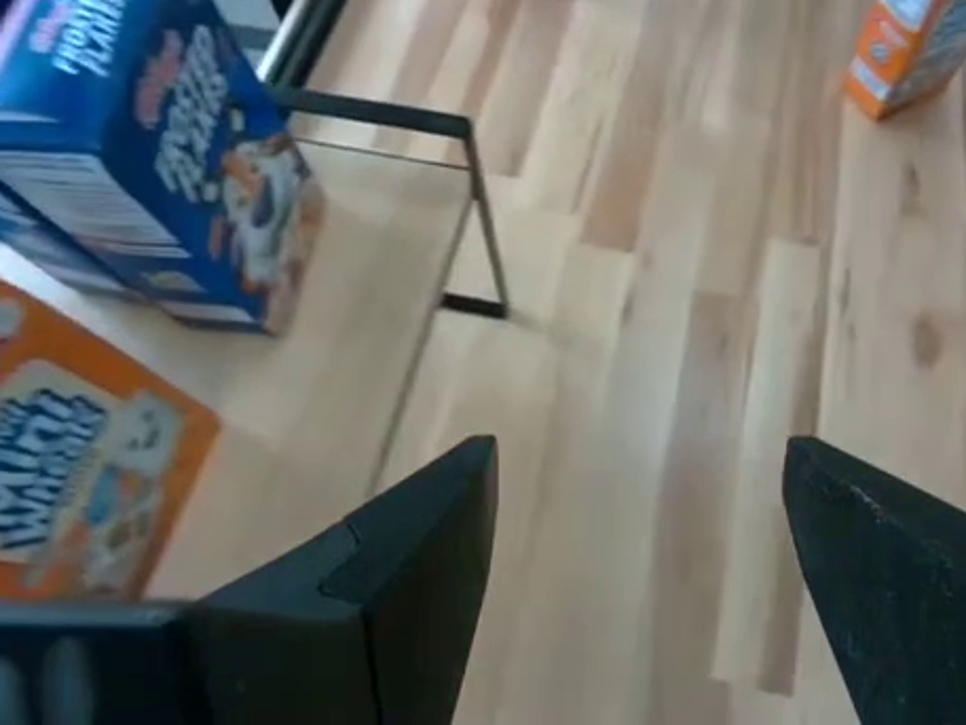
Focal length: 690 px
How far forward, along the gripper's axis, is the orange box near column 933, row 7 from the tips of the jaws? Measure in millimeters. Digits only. 375
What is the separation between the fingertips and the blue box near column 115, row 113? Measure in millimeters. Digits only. 172
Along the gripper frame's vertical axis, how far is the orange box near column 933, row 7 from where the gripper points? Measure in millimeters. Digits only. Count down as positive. -112
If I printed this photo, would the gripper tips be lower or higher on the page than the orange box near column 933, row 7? lower
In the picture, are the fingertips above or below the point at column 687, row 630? above
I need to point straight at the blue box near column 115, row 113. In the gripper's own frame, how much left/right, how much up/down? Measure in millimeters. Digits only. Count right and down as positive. -135, -53
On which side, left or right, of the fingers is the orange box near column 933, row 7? right
